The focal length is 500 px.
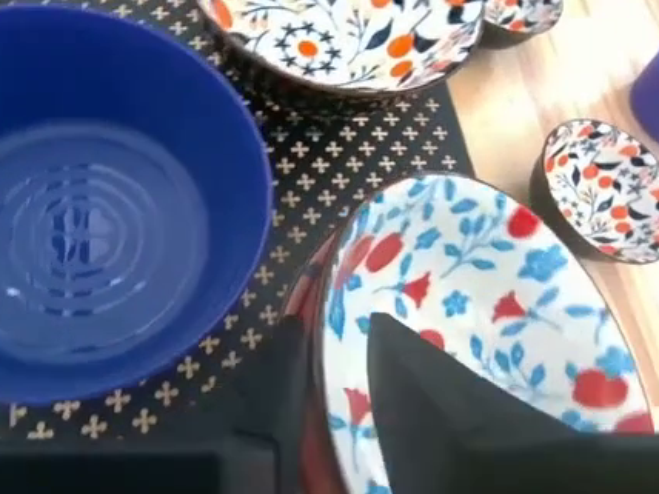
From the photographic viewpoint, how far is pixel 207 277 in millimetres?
167

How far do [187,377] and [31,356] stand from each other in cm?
5.0

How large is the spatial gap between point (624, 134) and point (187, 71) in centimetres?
37.8

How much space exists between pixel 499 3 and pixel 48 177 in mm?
461

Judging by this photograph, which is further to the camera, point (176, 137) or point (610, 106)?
point (610, 106)

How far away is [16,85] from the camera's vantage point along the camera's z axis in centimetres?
15.6

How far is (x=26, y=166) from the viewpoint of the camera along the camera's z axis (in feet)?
0.54

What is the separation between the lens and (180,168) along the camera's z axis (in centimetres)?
18.3

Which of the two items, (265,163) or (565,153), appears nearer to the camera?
(265,163)

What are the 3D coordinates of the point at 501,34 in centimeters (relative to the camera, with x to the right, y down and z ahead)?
(14.1, -17.6, 42.4)

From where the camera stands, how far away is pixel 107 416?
159mm

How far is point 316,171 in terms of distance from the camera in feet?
0.72

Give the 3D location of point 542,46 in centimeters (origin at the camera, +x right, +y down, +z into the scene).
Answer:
(21.0, -19.8, 50.9)

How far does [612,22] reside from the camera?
558 mm

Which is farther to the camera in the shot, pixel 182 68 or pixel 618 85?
pixel 618 85

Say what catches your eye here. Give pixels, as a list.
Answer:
- red-and-blue bowl [481,323]

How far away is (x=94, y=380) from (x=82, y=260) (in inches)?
2.00

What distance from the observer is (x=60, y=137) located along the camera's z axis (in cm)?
17.3
